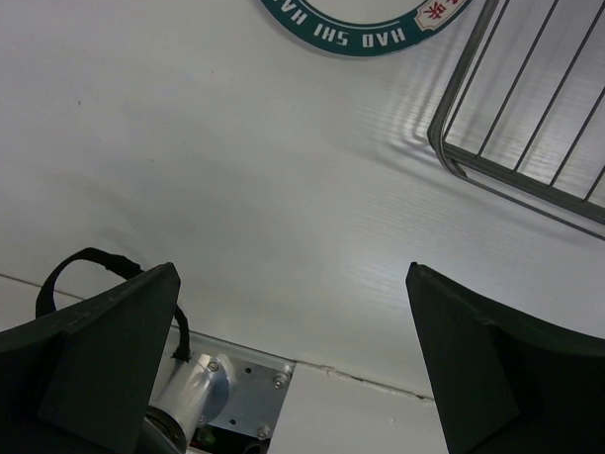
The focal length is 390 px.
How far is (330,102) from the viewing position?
0.299 m

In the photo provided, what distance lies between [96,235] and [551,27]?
398 millimetres

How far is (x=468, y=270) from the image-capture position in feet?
1.071

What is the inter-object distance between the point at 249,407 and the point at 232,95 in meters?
0.270

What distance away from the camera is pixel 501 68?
0.283 m

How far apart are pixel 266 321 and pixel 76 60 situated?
0.266m

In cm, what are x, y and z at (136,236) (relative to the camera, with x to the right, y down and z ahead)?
(-14.5, 0.9, 34.0)

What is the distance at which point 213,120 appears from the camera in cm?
30.9

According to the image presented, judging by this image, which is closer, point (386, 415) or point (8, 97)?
point (8, 97)

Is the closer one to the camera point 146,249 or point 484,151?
point 484,151

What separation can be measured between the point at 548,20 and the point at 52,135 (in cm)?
39.4

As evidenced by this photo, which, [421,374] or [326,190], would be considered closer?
[326,190]

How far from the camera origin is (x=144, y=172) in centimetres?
32.4

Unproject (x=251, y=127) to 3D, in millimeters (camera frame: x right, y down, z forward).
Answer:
(-41, -80, 308)

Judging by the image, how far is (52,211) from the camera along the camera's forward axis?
1.111 feet

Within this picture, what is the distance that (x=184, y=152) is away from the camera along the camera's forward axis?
31.8 cm

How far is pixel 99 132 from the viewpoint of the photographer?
1.043 ft

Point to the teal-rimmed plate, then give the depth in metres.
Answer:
(365, 31), 0.277 metres
